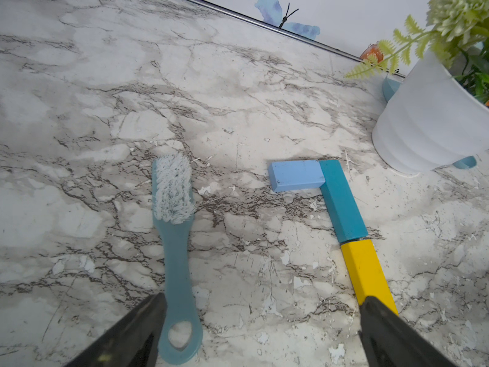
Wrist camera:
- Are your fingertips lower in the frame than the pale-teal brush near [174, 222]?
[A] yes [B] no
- [A] yes
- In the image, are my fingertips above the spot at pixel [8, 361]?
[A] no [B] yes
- [B] yes
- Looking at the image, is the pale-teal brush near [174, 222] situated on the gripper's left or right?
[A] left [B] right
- [A] left
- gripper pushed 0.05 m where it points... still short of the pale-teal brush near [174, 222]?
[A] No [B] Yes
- [B] Yes
